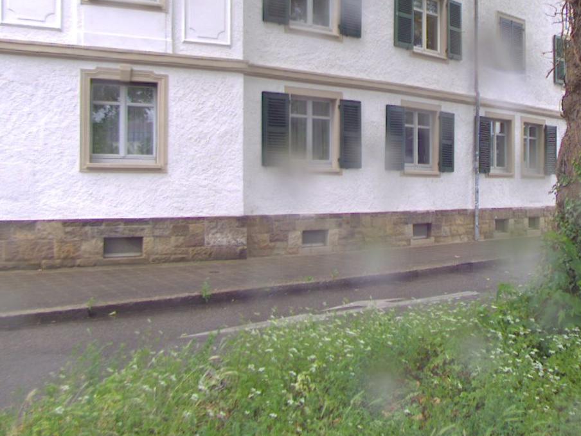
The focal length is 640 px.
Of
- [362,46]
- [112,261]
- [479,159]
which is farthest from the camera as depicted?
[479,159]

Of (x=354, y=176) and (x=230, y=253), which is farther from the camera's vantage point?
(x=354, y=176)

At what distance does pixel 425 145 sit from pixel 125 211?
8.23m

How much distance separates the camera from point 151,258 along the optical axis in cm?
1243

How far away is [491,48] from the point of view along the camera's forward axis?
57.6ft

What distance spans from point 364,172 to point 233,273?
512 cm

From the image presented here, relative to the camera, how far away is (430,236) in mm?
16288

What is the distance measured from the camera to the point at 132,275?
10859 millimetres

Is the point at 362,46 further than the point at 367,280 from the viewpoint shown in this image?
Yes

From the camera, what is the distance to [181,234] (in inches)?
496

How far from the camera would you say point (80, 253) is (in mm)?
12065

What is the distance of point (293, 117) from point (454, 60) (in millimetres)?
5104

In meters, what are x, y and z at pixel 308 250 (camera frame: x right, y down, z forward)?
(0.43, 0.68, 14.02)

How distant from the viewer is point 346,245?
14534mm

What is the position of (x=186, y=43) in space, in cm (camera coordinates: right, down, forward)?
(-199, -327, 1254)

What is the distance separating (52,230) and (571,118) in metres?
9.59

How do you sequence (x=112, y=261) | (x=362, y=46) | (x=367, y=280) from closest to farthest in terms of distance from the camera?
(x=367, y=280) → (x=112, y=261) → (x=362, y=46)

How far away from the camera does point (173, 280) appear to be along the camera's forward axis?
34.2 ft

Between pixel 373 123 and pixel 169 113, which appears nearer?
pixel 169 113

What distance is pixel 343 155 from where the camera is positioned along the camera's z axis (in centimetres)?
1439

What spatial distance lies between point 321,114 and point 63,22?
5.49 meters

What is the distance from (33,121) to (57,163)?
81 centimetres

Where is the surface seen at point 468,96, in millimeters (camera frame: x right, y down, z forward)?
(4848, -3187, 16827)
